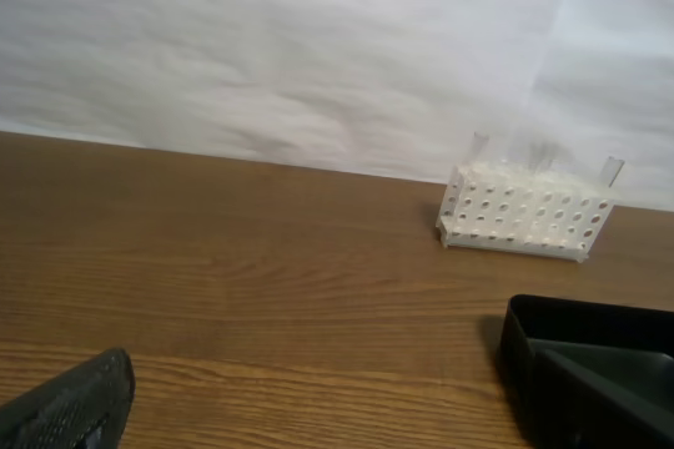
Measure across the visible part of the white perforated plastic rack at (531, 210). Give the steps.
Physical size ≈ 18.2 cm
Opposite edges: (446, 193), (609, 211)
Size in the image = √((609 - 446)² + (211 - 193)²) = 164 px
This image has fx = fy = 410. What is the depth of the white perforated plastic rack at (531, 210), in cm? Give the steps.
Distance = focal length × physical size / size in the image = 410 × 18.2 / 164 = 45.5 cm
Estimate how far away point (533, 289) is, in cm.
43.2
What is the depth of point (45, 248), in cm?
38.7
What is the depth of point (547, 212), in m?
0.461
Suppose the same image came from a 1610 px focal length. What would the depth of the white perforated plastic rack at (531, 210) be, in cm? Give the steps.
Distance = focal length × physical size / size in the image = 1610 × 18.2 / 164 = 178.7 cm
